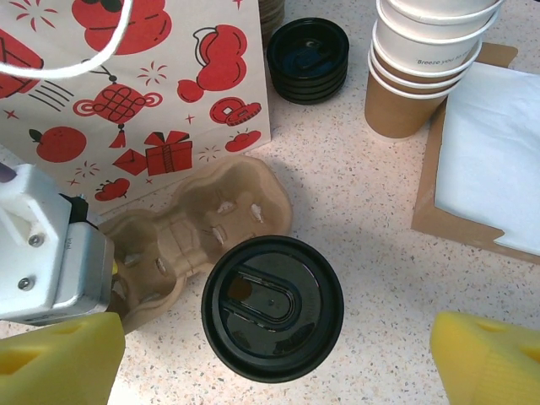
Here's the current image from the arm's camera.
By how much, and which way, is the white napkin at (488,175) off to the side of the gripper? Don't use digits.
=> Right by twenty-one centimetres.
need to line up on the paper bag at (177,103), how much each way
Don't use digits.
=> Left by eight centimetres and up by three centimetres.
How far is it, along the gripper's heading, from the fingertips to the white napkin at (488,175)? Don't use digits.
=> Twenty-three centimetres.
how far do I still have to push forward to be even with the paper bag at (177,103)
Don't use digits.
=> Twenty-two centimetres.
